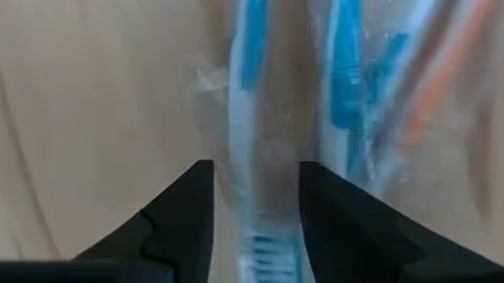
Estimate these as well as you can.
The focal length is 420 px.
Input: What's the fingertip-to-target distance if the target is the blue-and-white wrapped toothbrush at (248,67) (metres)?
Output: 0.029 m
